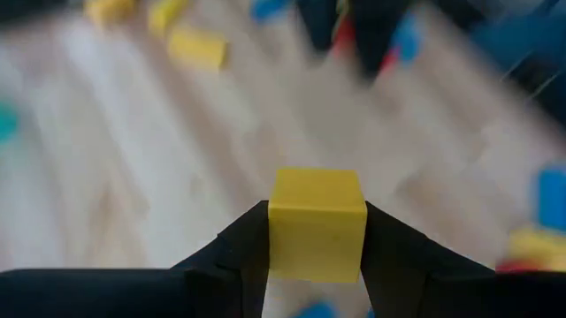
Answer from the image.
If the robot exchanged the positions of the yellow block at (317, 202) and the blue block at (549, 176), would the yellow block at (317, 202) appear on the right or left of the blue block at (549, 176)?
right
If someone pokes the right side of the yellow block at (317, 202) from the camera's perspective, does it slide closer or farther with respect to the blue block at (549, 176)?
farther
Is `depth(the yellow block at (317, 202)) - depth(the blue block at (549, 176))` positive or negative?
negative
If the lens is focused on the blue block at (549, 176), should I tell the photographer to turn the focus farther or nearer to sharpen the yellow block at (317, 202)?
nearer
